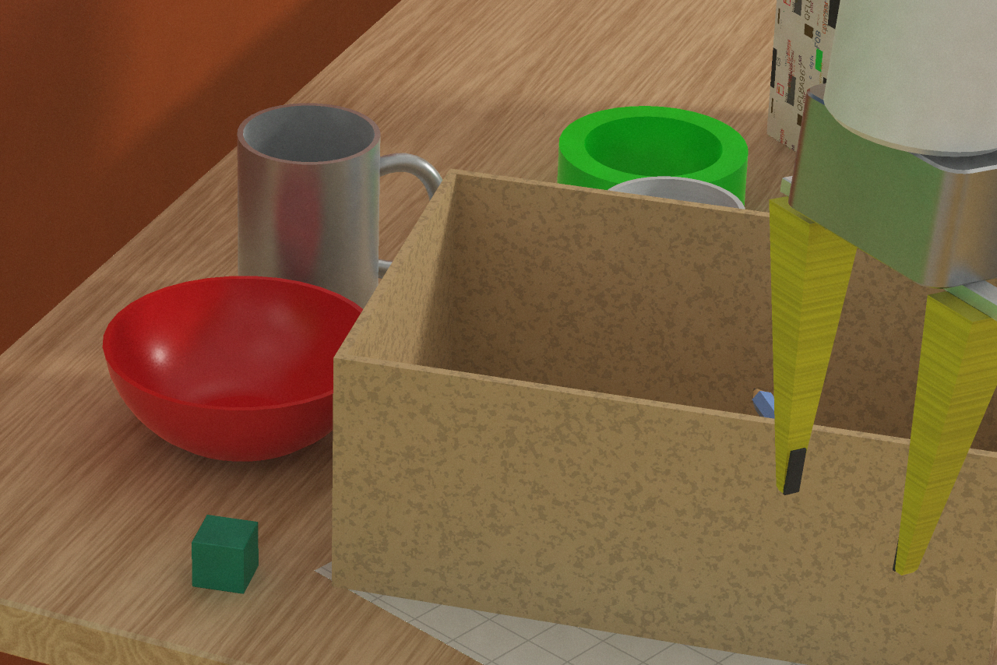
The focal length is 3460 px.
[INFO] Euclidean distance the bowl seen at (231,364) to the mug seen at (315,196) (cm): 9
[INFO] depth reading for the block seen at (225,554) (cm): 157
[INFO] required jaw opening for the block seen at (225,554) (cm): 3
